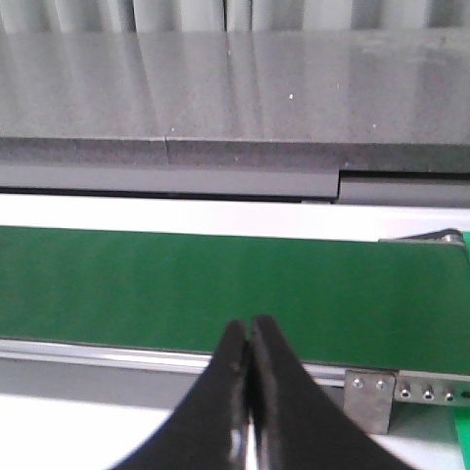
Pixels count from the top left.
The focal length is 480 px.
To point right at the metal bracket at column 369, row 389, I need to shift 8.1 centimetres to the right and 14.8 centimetres down.
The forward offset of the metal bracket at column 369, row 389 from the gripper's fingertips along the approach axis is 16.7 centimetres.
